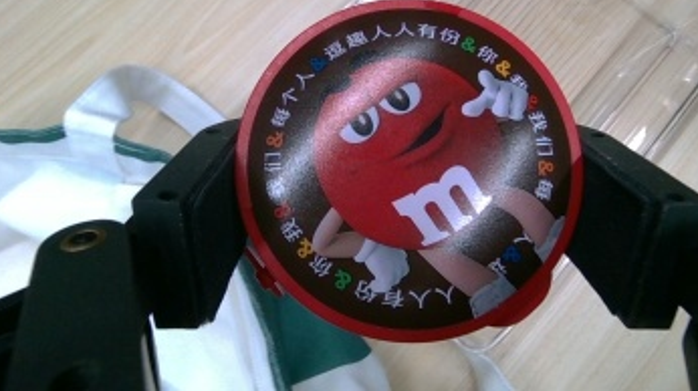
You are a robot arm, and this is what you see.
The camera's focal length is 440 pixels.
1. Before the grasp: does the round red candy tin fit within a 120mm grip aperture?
yes
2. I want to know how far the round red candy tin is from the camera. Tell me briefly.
84mm.
